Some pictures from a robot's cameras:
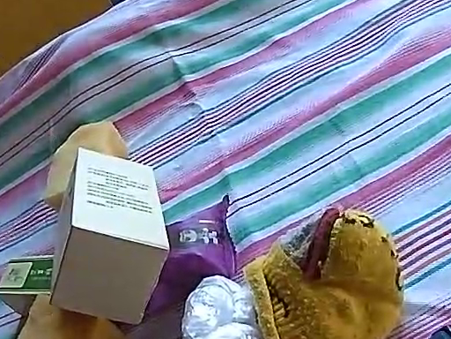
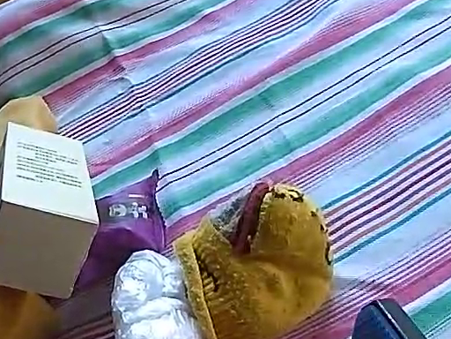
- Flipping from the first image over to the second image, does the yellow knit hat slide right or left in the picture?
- left
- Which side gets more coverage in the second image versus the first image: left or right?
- right
